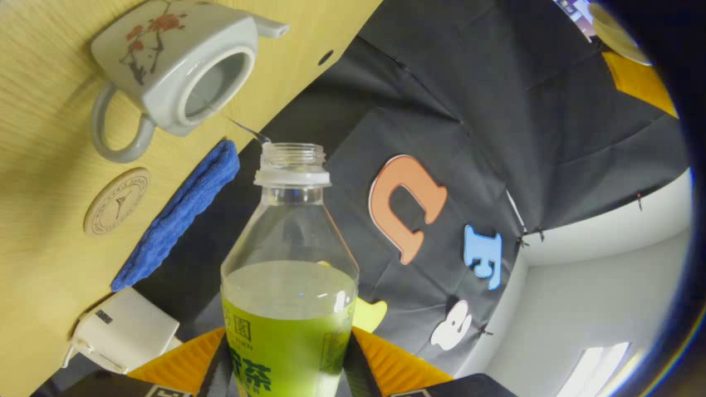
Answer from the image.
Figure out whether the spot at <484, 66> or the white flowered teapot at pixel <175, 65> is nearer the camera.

white flowered teapot at pixel <175, 65>

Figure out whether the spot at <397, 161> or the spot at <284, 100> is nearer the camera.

spot at <284, 100>

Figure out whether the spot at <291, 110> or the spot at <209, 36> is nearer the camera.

spot at <209, 36>

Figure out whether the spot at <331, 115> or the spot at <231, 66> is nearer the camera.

spot at <231, 66>

